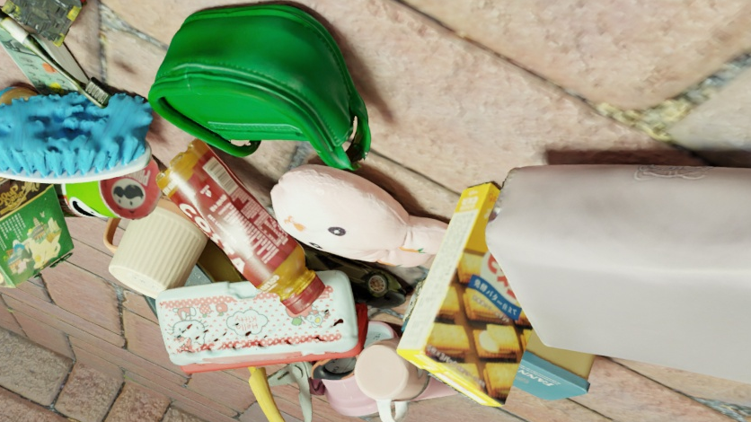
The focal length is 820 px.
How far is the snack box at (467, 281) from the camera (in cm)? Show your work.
Endpoints: (498, 187), (415, 366)
True size: about 14.3 cm
Size in the image = sqrt((498 - 415)^2 + (366 - 187)^2) = 197 px
Distance = focal length * true size / size in the image = 820 * 14.3 / 197 = 59.5 cm
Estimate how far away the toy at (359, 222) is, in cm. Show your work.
Endpoints: (273, 186), (438, 251)
True size: about 14.8 cm
Size in the image = sqrt((438 - 273)^2 + (251 - 186)^2) = 177 px
Distance = focal length * true size / size in the image = 820 * 14.8 / 177 = 68.6 cm
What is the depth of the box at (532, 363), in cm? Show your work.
Endpoints: (406, 309), (589, 388)
True size: about 18.8 cm
Size in the image = sqrt((589 - 406)^2 + (388 - 309)^2) = 199 px
Distance = focal length * true size / size in the image = 820 * 18.8 / 199 = 77.5 cm
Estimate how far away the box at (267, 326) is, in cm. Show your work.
Endpoints: (160, 332), (365, 309)
True size: about 20.6 cm
Size in the image = sqrt((365 - 160)^2 + (332 - 309)^2) = 206 px
Distance = focal length * true size / size in the image = 820 * 20.6 / 206 = 82.0 cm
